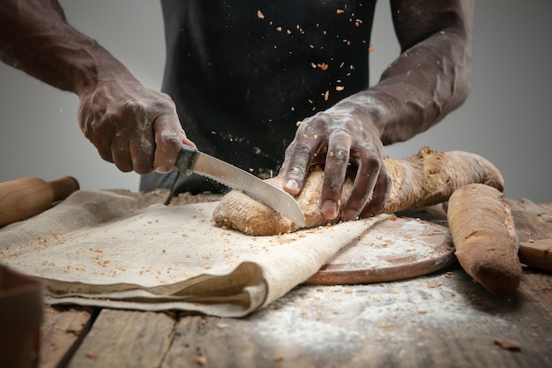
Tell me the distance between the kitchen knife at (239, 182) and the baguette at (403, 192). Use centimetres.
21.9 cm
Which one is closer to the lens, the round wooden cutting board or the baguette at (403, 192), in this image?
the round wooden cutting board
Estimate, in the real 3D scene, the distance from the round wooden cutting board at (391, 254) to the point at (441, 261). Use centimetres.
5.0 cm
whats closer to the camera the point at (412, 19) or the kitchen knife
the kitchen knife
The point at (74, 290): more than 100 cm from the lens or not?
no
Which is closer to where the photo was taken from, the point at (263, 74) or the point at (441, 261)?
the point at (441, 261)
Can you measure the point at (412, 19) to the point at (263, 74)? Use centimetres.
24.5 cm
